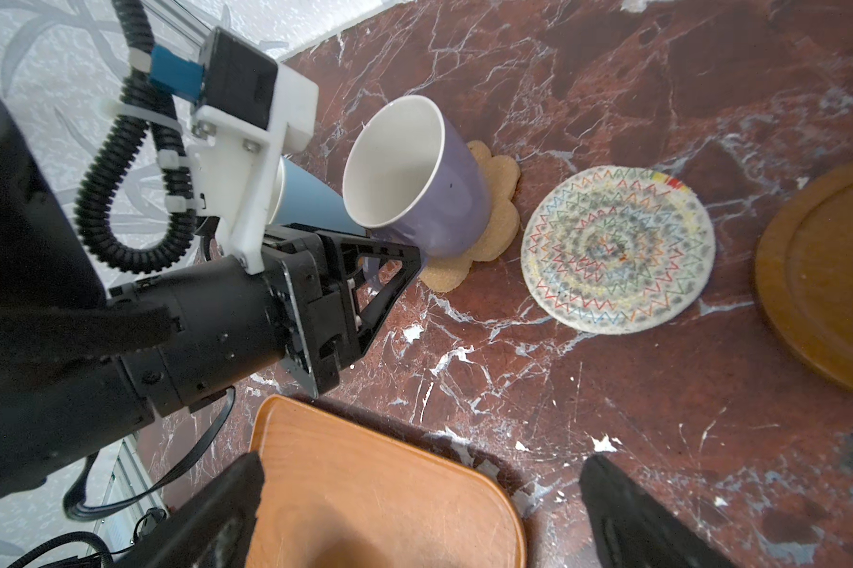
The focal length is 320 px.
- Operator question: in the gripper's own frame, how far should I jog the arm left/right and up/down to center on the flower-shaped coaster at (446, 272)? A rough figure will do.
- To line the gripper up with the flower-shaped coaster at (446, 272) in its own frame, it should move 0.03 m to the right and 0.03 m down.
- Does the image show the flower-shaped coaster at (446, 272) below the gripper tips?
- No.
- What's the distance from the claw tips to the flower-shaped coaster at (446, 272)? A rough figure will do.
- Something like 0.19 m.
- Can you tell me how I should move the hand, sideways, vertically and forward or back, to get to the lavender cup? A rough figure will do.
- You'd move 0.01 m to the left, 0.07 m up and 0.21 m forward.
